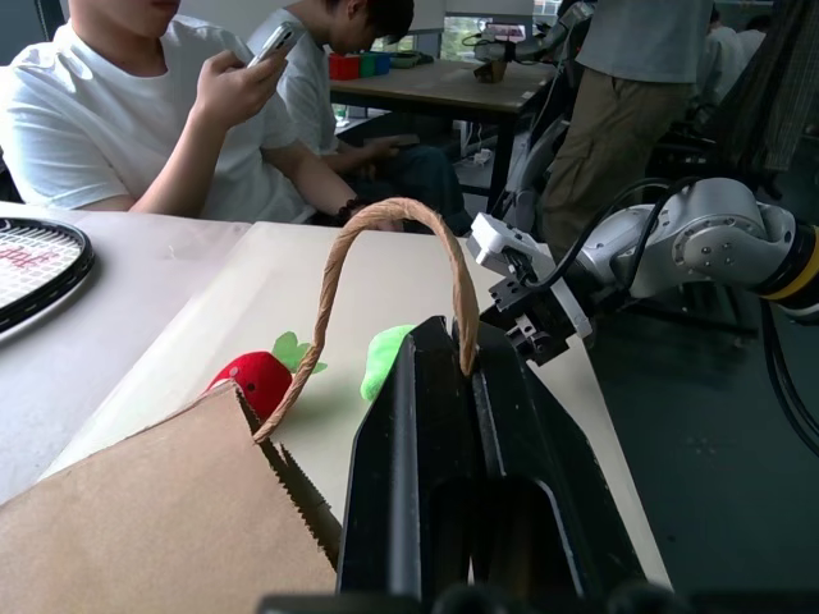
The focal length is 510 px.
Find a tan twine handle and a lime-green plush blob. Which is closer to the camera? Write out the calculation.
Tan twine handle: at (465, 293), depth: about 7.9 cm
Lime-green plush blob: at (385, 346), depth: about 36.5 cm
Comparison: 7.9 < 36.5
Answer: tan twine handle
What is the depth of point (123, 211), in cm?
71.9
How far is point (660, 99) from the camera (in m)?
1.168
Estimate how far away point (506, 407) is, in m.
0.068
